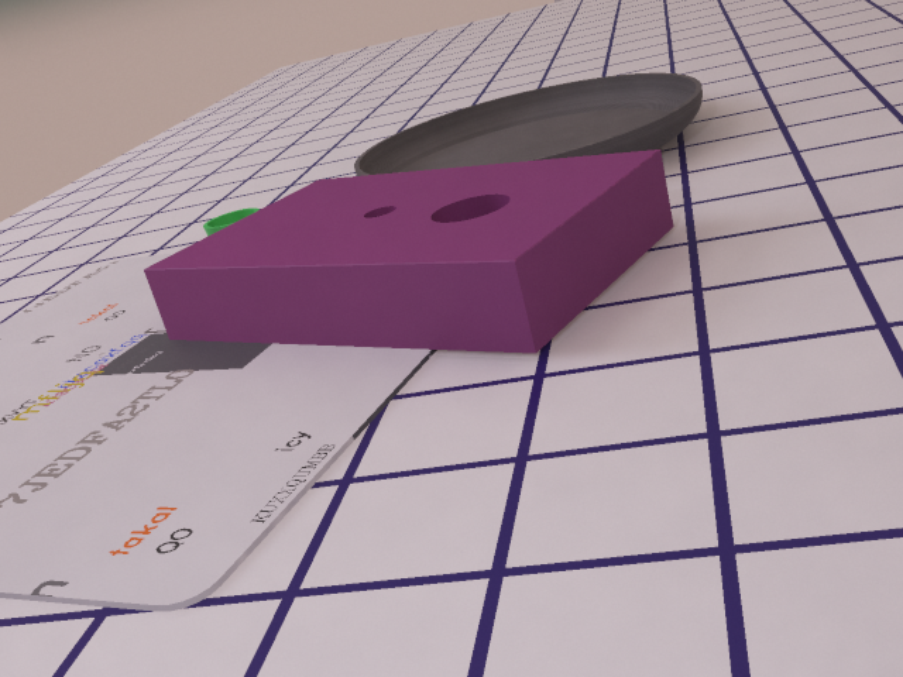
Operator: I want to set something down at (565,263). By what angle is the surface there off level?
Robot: 90 degrees.
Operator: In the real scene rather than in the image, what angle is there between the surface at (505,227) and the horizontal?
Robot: 0 degrees.
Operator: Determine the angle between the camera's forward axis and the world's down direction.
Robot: 69 degrees.
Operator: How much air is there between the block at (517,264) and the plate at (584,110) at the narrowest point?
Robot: 0.029 meters.
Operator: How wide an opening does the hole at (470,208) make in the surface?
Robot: 0.036 meters.
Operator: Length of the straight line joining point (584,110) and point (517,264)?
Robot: 0.413 meters.
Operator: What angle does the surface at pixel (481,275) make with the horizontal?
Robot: 90 degrees.
